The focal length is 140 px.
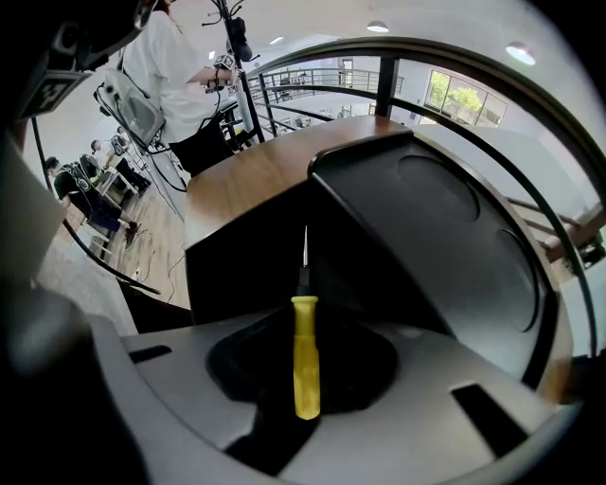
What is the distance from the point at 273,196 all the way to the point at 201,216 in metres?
0.127

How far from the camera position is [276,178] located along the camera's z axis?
0.744ft

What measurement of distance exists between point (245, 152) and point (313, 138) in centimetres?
16.5

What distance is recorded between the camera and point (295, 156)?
25.6cm

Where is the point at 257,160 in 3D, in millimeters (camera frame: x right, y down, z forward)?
(-99, -166, 268)

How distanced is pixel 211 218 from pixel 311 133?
0.308 m

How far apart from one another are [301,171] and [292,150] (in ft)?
0.294

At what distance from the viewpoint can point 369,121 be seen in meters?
0.344

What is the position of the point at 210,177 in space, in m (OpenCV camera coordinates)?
(-0.205, -0.136, 0.265)

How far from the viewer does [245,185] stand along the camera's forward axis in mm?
230

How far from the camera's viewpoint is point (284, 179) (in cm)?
22.2

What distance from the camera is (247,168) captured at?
0.258 meters

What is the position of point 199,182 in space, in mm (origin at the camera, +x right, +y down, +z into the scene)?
(-234, -129, 263)

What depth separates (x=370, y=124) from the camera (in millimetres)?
330

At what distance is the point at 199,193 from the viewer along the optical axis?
24.0 cm

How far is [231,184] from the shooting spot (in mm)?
238

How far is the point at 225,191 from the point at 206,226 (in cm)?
7.5

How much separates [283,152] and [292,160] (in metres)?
0.047
